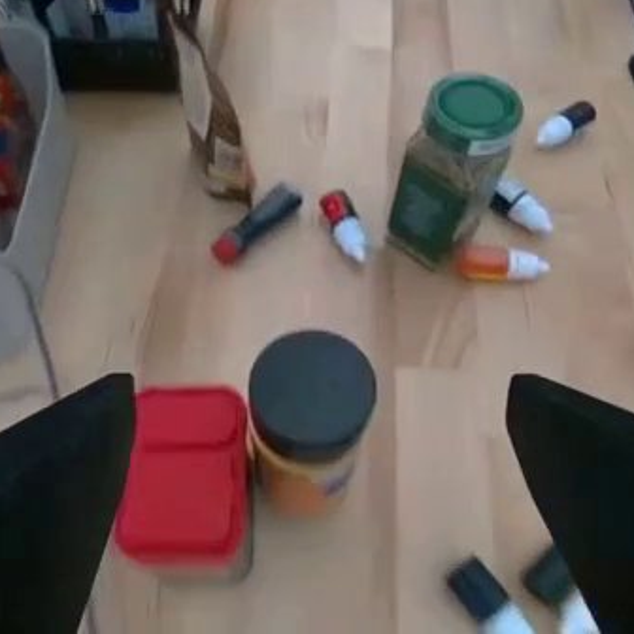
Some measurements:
Of the brown packet at (214, 125) and the seasoning jar at (457, 151), the camera is closer to the seasoning jar.
The brown packet at (214, 125) and the seasoning jar at (457, 151) sit about 13 cm from each other.
At its longest, the seasoning jar at (457, 151) measures roughly 11 cm.
The seasoning jar at (457, 151) is approximately 5 cm in width.
